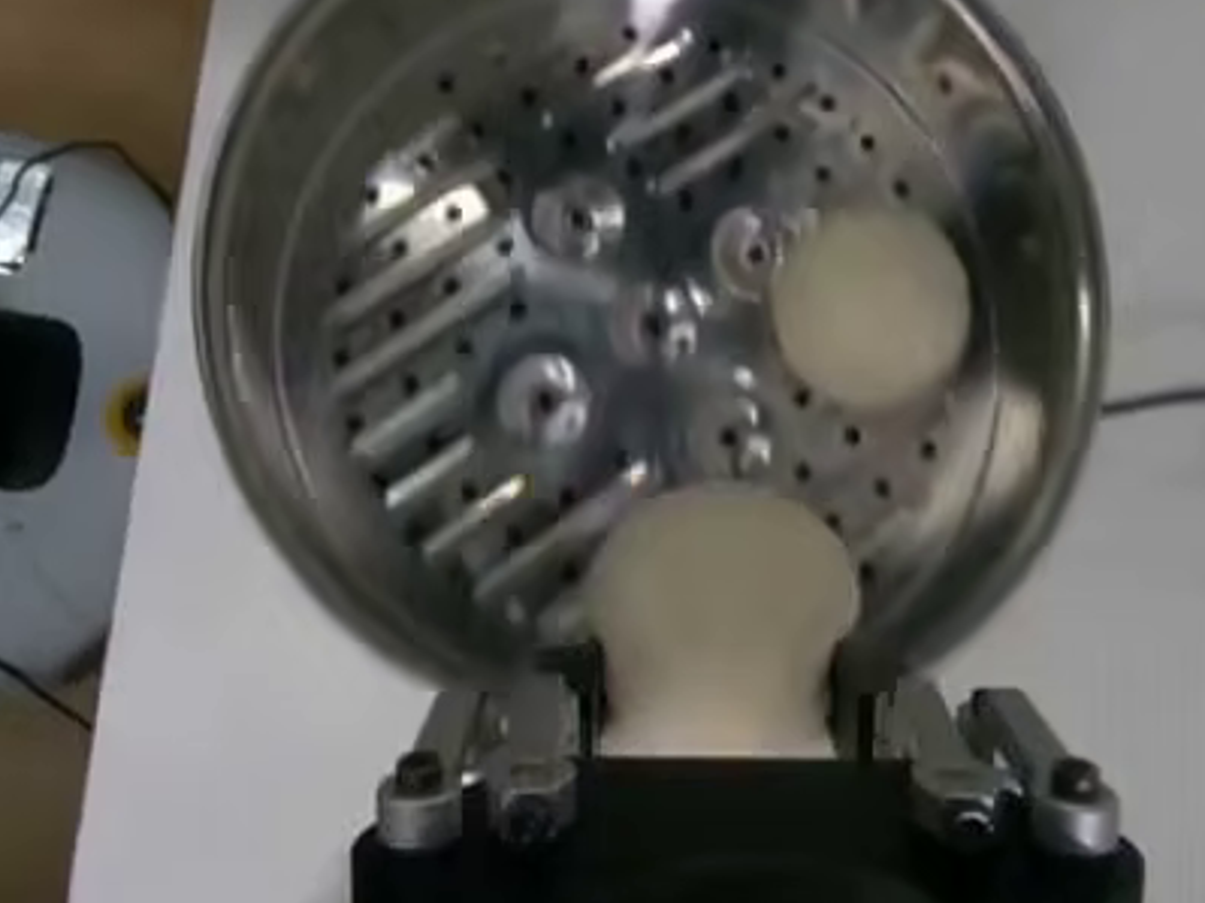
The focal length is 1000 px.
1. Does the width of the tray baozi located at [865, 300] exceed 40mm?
yes
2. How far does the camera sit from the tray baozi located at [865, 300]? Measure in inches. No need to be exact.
approx. 14in
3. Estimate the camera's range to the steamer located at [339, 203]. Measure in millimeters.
approx. 379mm
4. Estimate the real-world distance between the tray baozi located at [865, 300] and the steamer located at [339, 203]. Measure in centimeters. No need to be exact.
approx. 20cm
